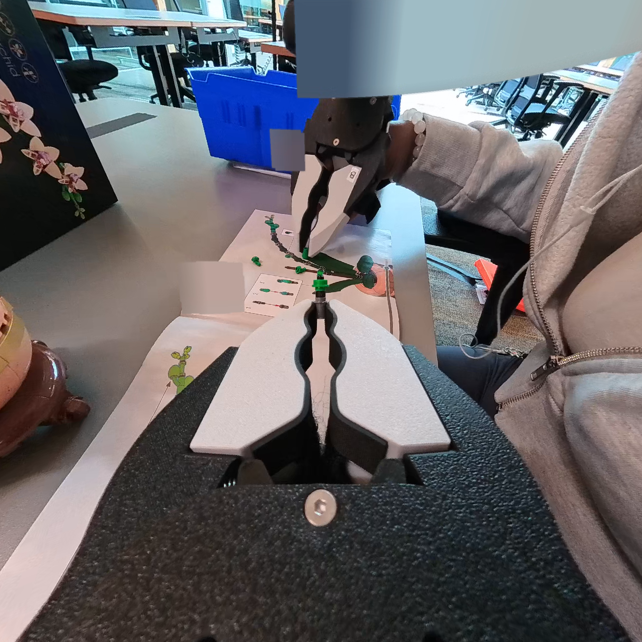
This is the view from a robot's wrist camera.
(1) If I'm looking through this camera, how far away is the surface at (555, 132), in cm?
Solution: 302.9 centimetres or so.
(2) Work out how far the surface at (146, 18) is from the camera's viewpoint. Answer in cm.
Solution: Depth: 179.3 centimetres.
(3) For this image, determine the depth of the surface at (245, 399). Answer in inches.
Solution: Depth: 3.0 inches.
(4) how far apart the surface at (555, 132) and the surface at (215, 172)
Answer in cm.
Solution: That's roughly 427.1 centimetres.
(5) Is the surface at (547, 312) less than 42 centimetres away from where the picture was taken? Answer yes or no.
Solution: yes
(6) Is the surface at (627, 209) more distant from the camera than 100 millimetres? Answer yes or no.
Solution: yes
